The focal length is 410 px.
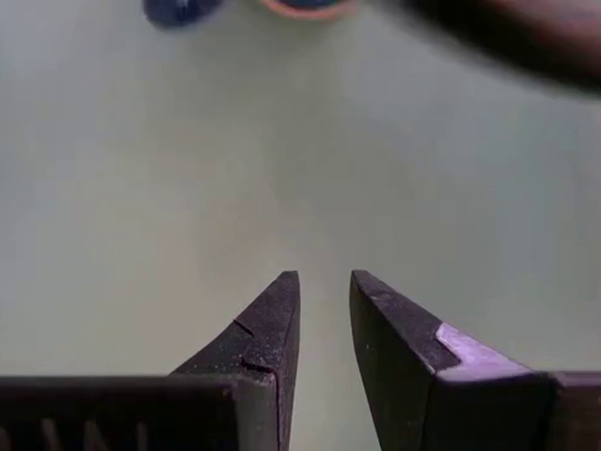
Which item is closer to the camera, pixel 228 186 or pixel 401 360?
pixel 401 360

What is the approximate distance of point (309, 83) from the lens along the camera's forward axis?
0.923 ft

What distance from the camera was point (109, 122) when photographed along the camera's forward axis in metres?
0.27

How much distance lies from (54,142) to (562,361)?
1.369 feet

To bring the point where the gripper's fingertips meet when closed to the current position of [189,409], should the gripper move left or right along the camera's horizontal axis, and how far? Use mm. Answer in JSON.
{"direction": "left", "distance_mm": 19}

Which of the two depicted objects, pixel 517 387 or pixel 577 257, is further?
pixel 577 257

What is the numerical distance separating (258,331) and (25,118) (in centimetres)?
28.1

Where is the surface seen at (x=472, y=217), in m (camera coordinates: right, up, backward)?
(0.129, 0.006, -0.304)

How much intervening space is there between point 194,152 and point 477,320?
9.74 inches

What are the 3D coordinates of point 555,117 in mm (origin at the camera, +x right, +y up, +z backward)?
(188, 80, -299)

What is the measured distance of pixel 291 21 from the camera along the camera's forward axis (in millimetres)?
275

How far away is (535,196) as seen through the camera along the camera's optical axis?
30.6 centimetres

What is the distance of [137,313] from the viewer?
11.51 inches

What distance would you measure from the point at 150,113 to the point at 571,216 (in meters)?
0.32

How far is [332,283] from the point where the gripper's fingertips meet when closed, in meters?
0.20

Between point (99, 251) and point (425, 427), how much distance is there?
10.84 inches

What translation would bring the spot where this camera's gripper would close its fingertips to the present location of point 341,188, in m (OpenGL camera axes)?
(0.019, 0.045, -0.184)

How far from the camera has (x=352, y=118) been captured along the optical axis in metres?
0.29

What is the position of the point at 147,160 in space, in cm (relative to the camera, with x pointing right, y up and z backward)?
(-10.6, 4.5, -27.9)

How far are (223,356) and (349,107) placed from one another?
250 mm

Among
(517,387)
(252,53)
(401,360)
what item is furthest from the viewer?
(252,53)

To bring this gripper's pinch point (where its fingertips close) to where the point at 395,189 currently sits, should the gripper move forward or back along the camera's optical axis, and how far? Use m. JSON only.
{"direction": "forward", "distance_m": 0.187}

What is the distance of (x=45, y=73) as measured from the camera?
0.874ft

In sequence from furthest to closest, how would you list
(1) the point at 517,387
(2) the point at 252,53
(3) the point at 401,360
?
(2) the point at 252,53 → (3) the point at 401,360 → (1) the point at 517,387

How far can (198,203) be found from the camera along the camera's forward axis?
286mm

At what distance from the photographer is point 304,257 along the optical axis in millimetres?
297
